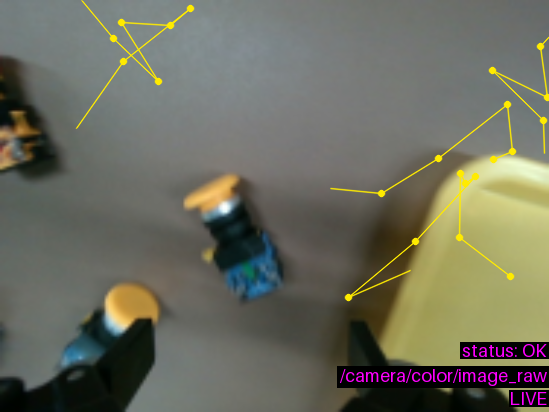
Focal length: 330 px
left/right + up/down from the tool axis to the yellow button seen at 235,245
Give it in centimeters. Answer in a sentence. Along its own axes, the gripper should go toward the yellow button seen at 235,245 by 1.4 cm left and 3.2 cm up.
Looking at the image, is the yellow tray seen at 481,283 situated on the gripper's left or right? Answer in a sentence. From the hand's current position, the yellow tray seen at 481,283 is to the right.
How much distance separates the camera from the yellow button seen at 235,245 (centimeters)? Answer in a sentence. The yellow button seen at 235,245 has a depth from the camera of 20.2 cm.
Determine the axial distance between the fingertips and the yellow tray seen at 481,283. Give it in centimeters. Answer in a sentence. The approach-axis offset between the TCP and the yellow tray seen at 481,283 is 6.5 cm.
